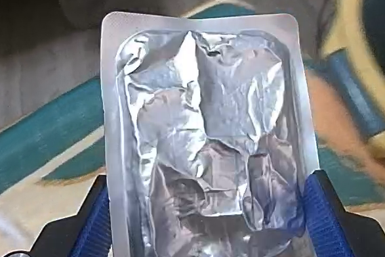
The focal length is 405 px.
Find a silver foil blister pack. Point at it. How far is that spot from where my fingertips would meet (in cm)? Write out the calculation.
Where the fingertips would meet: at (214, 188), depth ≈ 13.1 cm
Silver foil blister pack: at (207, 162), depth ≈ 11.3 cm
Forward = object depth - fingertip depth = 11.3 - 13.1 = -1.8 cm
Right of the fingertips ≈ -0.2 cm
Down from the fingertips ≈ -1.2 cm
Distance = √(forward² + right² + down²) = √((-1.8)² + (-0.2)² + (-1.2)²) = 2.2 cm
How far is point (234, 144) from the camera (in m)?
0.115
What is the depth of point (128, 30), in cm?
13.1
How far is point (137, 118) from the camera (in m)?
0.118
